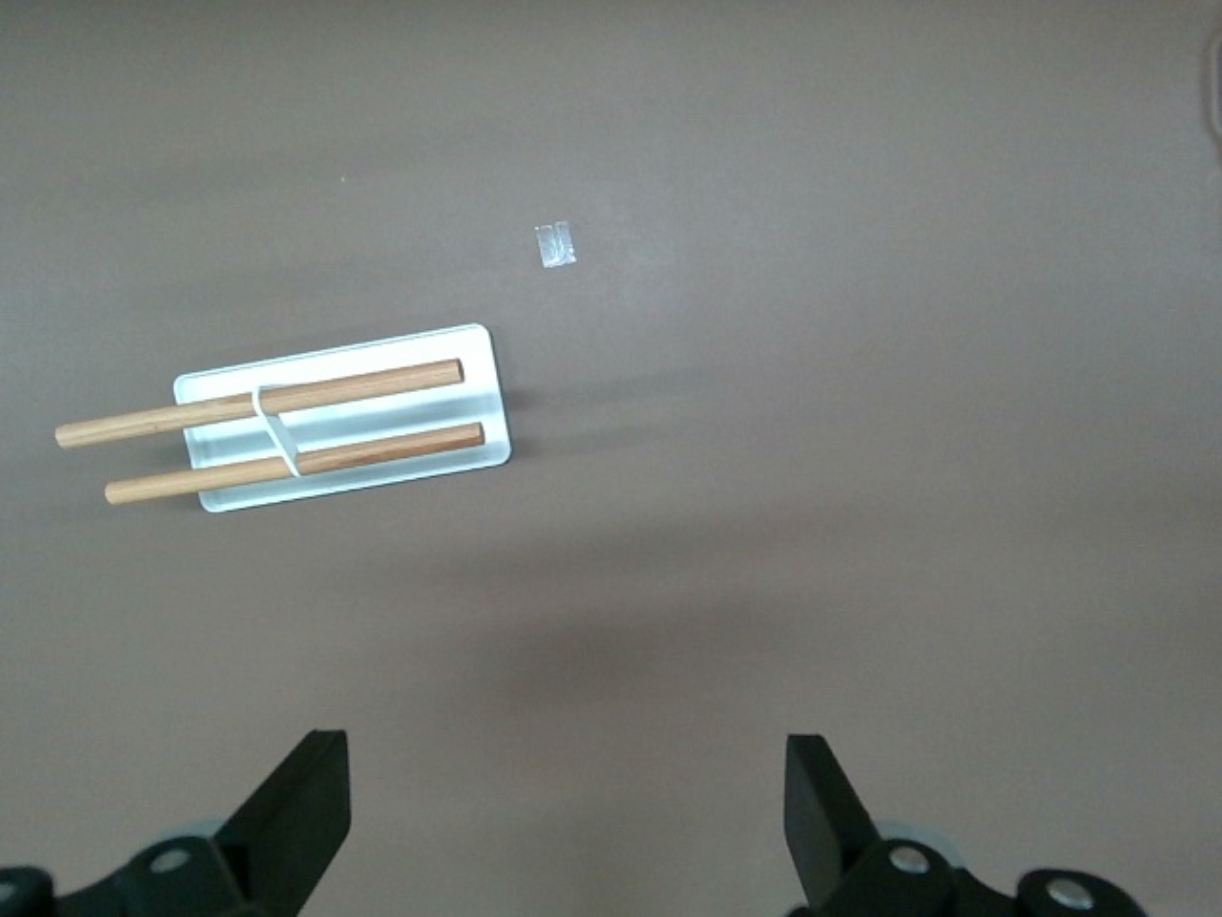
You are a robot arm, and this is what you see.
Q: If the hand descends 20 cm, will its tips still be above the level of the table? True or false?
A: true
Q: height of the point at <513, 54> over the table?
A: around 0.0 cm
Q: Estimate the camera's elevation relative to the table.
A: around 55.9 cm
